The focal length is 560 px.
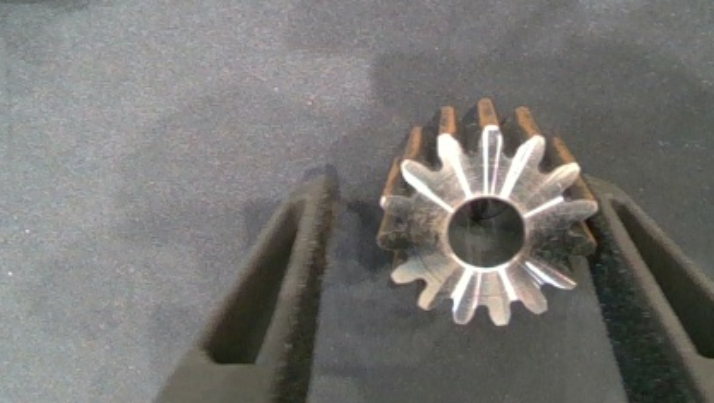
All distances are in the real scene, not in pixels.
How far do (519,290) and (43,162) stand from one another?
0.119m

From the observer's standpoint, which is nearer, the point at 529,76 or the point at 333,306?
the point at 529,76

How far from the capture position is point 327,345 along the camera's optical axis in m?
0.151

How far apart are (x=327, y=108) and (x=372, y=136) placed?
12mm

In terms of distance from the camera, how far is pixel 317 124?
129 mm

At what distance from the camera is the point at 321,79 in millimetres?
125

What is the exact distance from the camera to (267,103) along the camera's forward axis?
0.423 feet

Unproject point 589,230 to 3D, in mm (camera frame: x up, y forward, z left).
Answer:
(-6, 103, -44)

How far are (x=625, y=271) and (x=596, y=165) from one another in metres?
0.039

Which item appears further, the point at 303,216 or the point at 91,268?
the point at 91,268

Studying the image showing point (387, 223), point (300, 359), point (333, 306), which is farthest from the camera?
point (333, 306)

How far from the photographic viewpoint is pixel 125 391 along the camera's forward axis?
0.555 ft

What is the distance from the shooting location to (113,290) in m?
0.156

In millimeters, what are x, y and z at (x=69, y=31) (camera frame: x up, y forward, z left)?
(38, 131, 64)

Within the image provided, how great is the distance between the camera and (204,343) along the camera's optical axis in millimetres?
81

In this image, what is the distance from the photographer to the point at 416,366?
149 millimetres

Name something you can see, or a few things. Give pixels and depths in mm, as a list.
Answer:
- gear (483, 230): 109 mm

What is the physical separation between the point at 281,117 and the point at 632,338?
86mm
